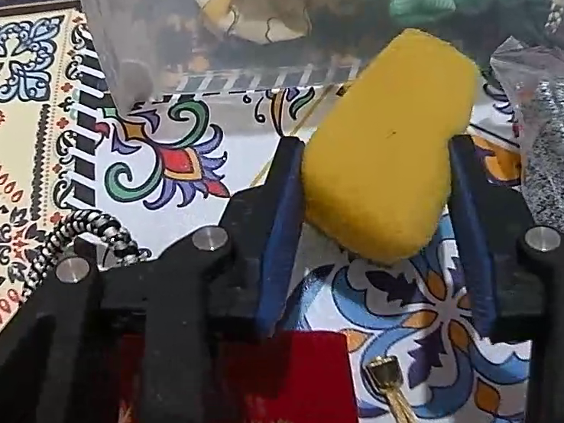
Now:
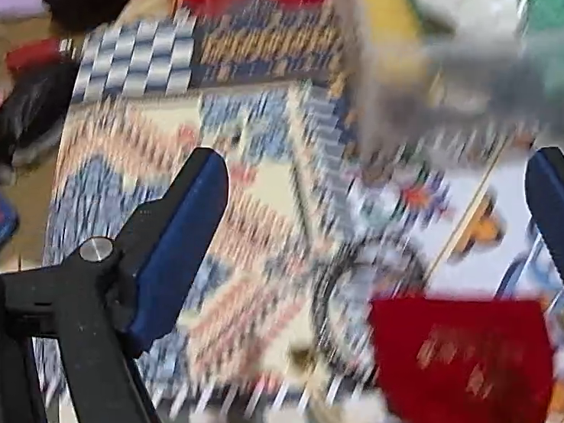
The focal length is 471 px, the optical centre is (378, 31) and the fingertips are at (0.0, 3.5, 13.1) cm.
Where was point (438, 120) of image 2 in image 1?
[228, 57]
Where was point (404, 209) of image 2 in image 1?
[161, 178]
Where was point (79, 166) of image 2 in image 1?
out of view
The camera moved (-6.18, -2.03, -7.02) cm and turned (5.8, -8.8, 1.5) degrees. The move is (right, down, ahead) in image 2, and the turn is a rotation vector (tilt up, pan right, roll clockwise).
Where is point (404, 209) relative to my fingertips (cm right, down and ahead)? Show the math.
In image 1: (161, 178)
Lens distortion: too large to triangulate
Depth ≈ 21.5 cm
Right of the camera ≈ 1.2 cm
Down from the camera ≈ 8.6 cm
Offset = (right, down, depth) - fingertips = (1.2, 8.6, 21.5) - (0.0, 3.5, 13.1) = (1.2, 5.1, 8.4) cm
Between the fingers? no
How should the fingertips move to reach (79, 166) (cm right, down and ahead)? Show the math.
In image 1: out of view, so can't triangulate
Depth ≈ 21.5 cm
Right of the camera ≈ -16.6 cm
Down from the camera ≈ 7.5 cm
Offset = (right, down, depth) - fingertips = (-16.6, 7.5, 21.5) - (0.0, 3.5, 13.1) = (-16.6, 4.0, 8.4) cm
Between the fingers? no
